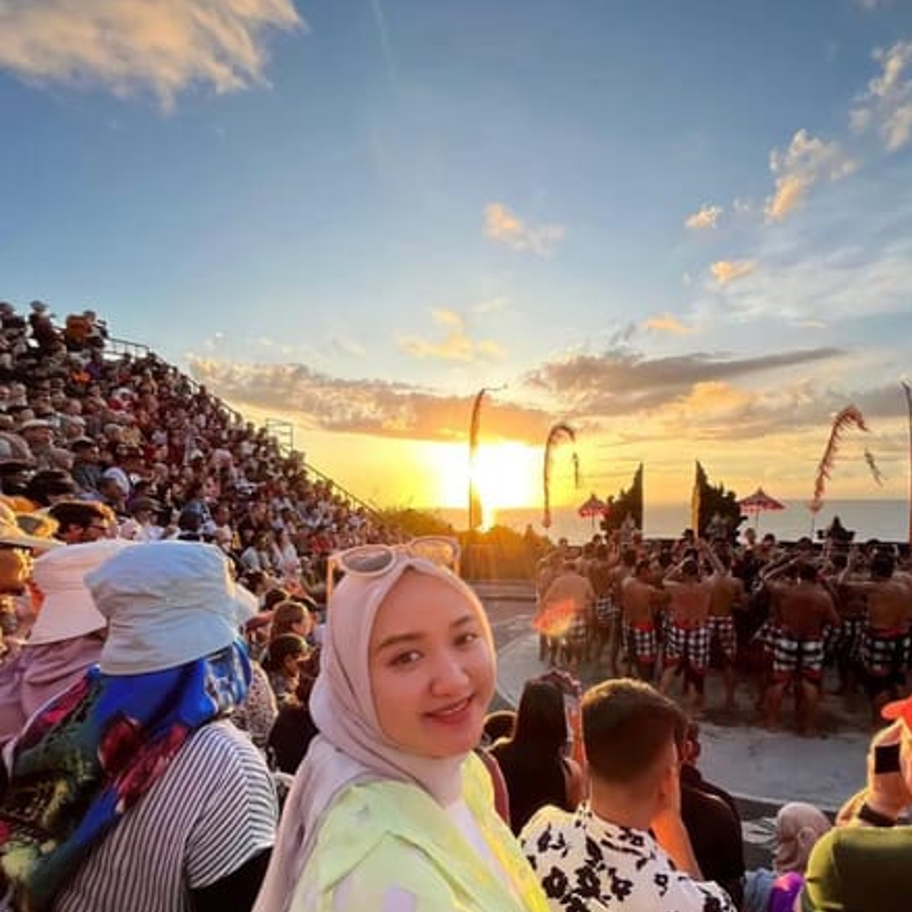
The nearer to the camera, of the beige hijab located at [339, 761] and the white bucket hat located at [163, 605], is the beige hijab.
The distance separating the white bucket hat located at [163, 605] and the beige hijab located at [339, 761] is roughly 16.8 inches.
